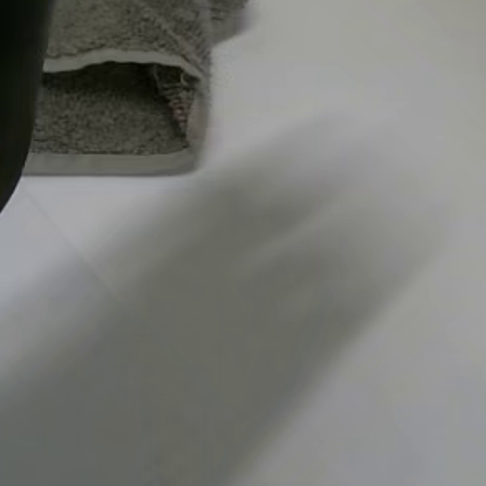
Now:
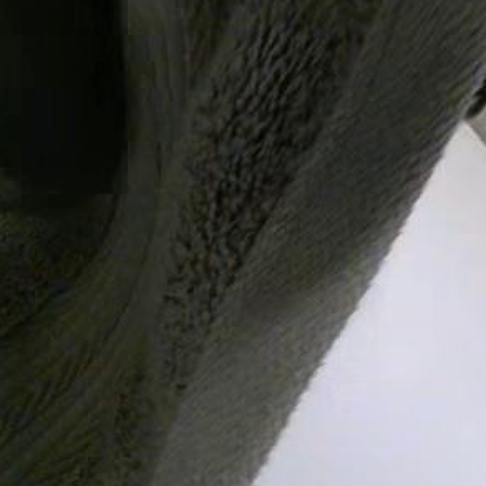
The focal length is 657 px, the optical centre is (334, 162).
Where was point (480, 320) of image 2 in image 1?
out of view
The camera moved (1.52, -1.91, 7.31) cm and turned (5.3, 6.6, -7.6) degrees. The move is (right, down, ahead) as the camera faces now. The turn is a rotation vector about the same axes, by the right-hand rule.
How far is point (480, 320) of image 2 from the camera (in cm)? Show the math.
Match in image 1: out of view, so can't triangulate
Depth ~ 43.8 cm
